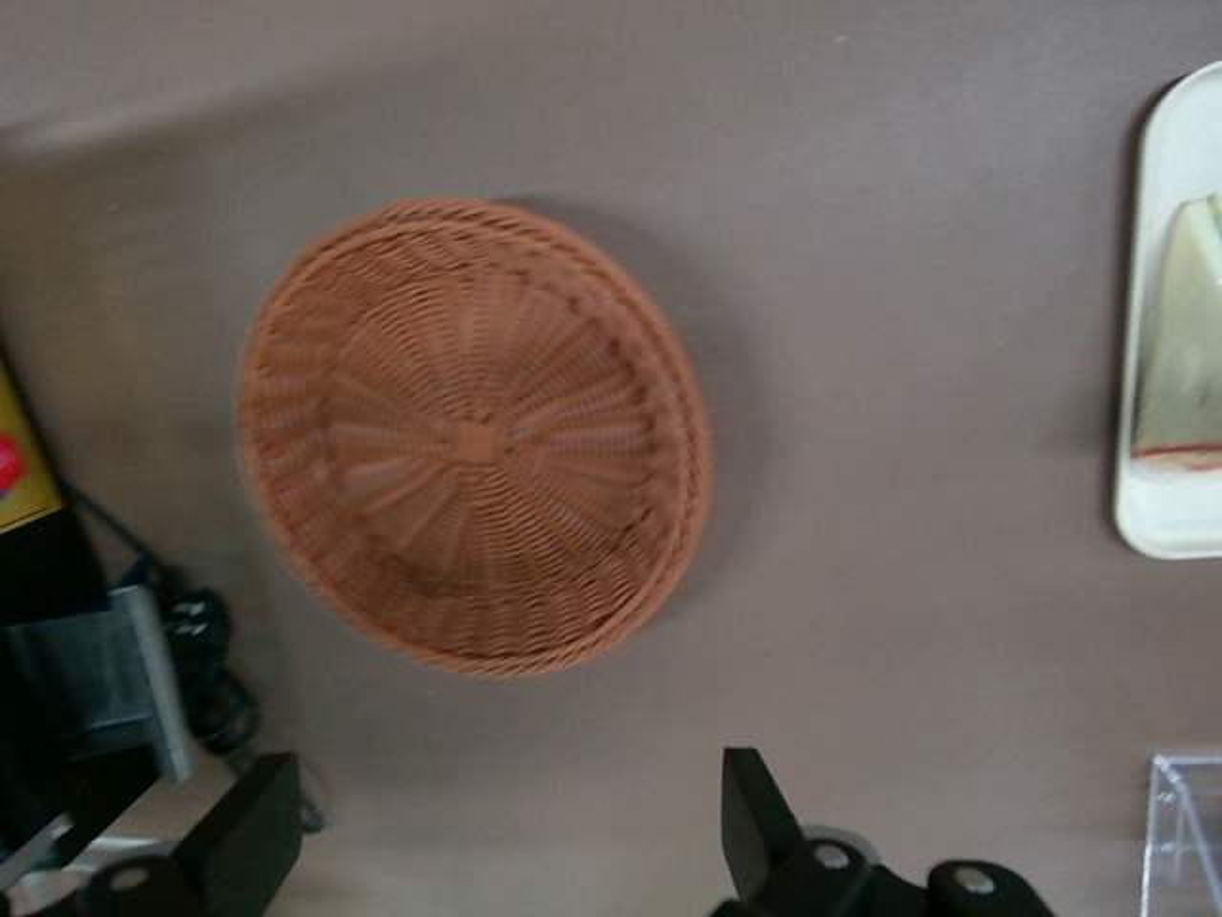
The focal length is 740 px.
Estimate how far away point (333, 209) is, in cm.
45.9
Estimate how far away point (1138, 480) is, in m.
0.432
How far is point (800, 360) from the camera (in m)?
0.444
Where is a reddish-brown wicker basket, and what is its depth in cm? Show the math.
Position in the image: (472, 428)
Endpoints: (297, 260), (649, 612)
Apparent size = sqrt((649 - 297)^2 + (612 - 260)^2) = 498 px
Actual size: about 28.8 cm
Depth = focal length * actual size / apparent size = 740 * 28.8 / 498 = 42.8 cm
